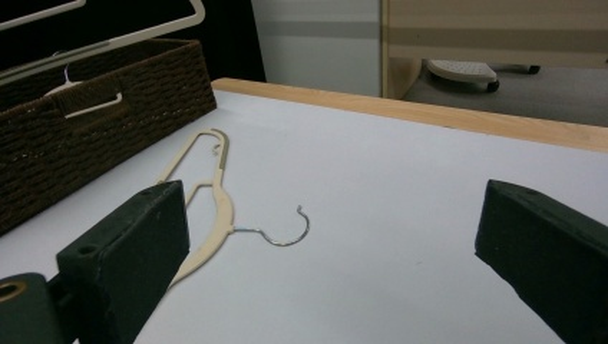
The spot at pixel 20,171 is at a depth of 14.3 inches.
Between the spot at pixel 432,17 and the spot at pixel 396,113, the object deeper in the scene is the spot at pixel 432,17.
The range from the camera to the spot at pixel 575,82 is 64.2 inches.
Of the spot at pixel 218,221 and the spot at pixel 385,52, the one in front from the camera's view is the spot at pixel 218,221.
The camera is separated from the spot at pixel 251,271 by 11.0 inches.
